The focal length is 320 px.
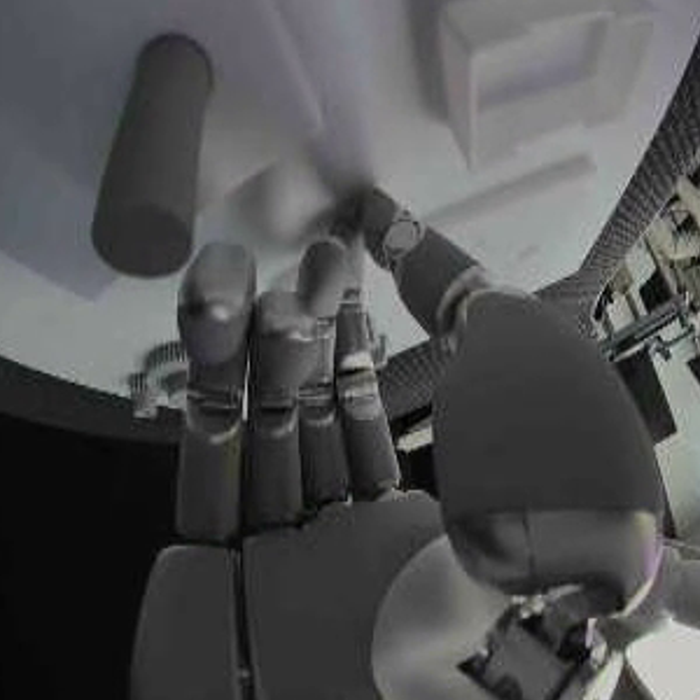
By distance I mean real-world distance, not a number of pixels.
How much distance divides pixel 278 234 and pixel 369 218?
0.041 meters

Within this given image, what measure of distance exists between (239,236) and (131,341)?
98mm

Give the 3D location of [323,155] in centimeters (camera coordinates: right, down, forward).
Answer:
(-1.0, -5.2, 9.7)

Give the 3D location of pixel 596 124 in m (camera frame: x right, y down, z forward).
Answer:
(0.086, -0.064, 0.076)

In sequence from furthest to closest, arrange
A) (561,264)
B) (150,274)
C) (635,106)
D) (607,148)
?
(561,264)
(607,148)
(635,106)
(150,274)

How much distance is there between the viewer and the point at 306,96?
0.069 metres

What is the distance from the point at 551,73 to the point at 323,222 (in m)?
0.101

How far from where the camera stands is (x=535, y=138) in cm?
8.3

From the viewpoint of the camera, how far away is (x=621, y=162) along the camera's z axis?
0.398 feet

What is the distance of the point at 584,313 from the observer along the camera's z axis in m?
0.423

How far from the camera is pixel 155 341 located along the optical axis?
16.7 cm

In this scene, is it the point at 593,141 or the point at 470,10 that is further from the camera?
the point at 593,141

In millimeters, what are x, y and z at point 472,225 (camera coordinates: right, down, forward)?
(59, -49, 140)

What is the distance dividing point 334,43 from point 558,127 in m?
0.078

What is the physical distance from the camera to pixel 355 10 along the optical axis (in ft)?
0.198

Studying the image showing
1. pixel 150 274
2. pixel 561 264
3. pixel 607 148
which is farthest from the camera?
pixel 561 264

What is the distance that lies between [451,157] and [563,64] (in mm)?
53

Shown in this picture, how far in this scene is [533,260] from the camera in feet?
0.638

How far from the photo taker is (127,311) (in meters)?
0.137

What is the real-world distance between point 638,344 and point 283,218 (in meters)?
1.343

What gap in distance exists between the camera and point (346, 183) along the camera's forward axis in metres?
0.111

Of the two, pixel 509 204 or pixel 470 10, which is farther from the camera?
pixel 509 204

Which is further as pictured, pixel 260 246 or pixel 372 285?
pixel 372 285
